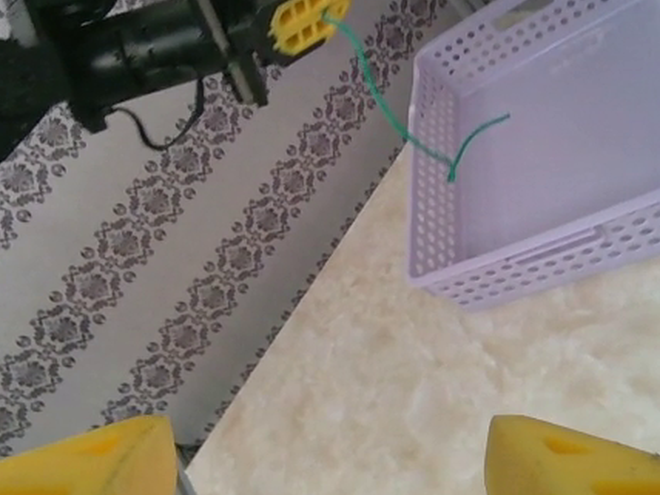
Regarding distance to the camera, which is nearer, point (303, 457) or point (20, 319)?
point (303, 457)

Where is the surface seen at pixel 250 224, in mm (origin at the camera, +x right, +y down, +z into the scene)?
(-101, -30, 770)

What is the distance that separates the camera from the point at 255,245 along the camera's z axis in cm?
78.0

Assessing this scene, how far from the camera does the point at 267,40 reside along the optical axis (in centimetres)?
38.3

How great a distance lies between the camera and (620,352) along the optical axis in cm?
44.4

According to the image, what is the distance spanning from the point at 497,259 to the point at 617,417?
134 millimetres

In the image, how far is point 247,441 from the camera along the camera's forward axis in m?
0.69

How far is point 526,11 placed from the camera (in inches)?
25.53

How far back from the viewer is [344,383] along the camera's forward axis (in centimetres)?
62.7

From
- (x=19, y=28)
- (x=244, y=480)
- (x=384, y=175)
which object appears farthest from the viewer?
(x=384, y=175)

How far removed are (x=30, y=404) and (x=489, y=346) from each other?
1.682 feet

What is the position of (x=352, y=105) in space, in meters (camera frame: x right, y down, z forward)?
(0.030, -0.189, 0.799)

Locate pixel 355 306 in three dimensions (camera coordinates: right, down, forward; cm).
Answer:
(2.8, 6.4, 67.9)

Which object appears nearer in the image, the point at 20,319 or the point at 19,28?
the point at 19,28

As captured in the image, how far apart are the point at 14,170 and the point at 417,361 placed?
451mm

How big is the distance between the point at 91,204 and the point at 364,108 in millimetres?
368

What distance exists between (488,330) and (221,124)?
1.290ft

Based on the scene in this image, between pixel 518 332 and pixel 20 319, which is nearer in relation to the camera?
pixel 518 332

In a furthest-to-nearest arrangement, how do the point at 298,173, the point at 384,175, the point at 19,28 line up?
1. the point at 384,175
2. the point at 298,173
3. the point at 19,28

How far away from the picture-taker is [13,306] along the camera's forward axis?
65.4cm

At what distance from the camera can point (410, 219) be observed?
1.821 ft

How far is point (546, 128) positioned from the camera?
0.61 meters

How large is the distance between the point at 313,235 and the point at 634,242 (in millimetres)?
447
